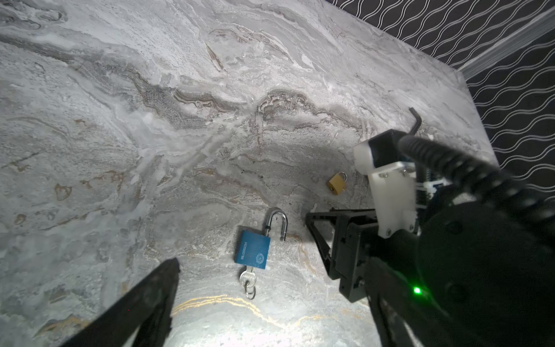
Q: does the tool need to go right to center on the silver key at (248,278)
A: no
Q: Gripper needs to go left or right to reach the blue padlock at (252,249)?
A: That's left.
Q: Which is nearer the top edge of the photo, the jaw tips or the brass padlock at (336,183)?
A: The brass padlock at (336,183) is nearer the top of the photo than the jaw tips.
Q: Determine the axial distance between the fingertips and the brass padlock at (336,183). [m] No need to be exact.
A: About 0.20 m along the axis.
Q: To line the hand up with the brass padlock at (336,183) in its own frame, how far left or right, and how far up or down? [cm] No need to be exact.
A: Go 11 cm to the right and 8 cm down.
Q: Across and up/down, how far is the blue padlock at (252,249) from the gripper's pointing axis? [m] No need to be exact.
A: In gripper coordinates, pointing the fingers straight at the blue padlock at (252,249) calls for a shift of 0.02 m to the left and 0.10 m down.
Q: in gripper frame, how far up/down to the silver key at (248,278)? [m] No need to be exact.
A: In the gripper's own frame, the vertical correction needed to align with the silver key at (248,278) is 0.12 m down.
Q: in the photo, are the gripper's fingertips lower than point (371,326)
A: No.
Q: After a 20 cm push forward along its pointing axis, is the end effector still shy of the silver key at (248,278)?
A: no
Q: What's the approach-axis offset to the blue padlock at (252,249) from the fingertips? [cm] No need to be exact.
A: The blue padlock at (252,249) is 10 cm ahead.
